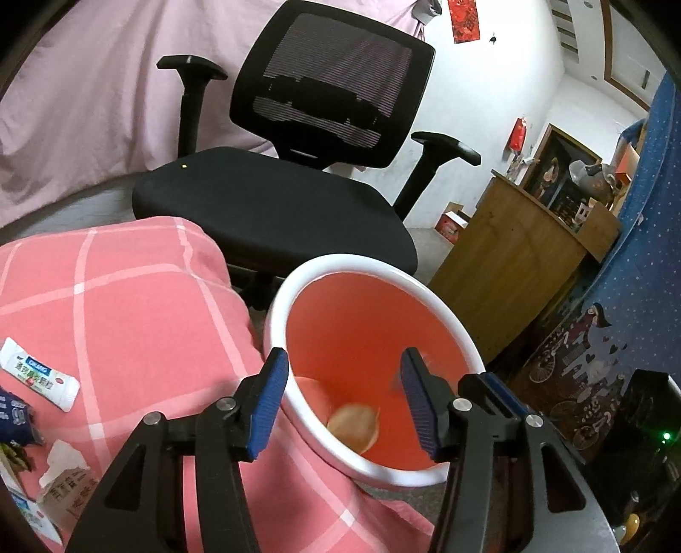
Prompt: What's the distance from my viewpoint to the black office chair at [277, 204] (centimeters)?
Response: 39.0 cm

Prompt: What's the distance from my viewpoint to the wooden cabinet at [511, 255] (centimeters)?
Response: 71.3 cm

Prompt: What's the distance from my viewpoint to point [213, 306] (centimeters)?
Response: 17.3 cm

